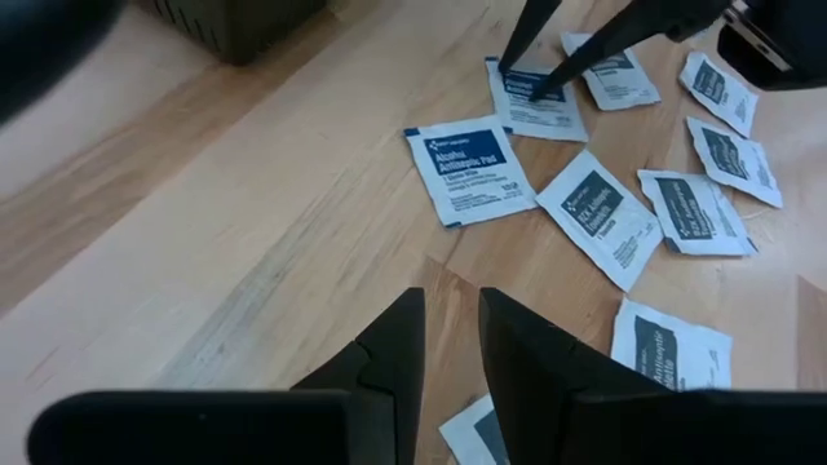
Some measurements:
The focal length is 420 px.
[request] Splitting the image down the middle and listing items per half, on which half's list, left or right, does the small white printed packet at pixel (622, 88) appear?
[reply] right
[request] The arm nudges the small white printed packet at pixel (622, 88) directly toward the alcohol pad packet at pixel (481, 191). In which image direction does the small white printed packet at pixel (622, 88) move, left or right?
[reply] left
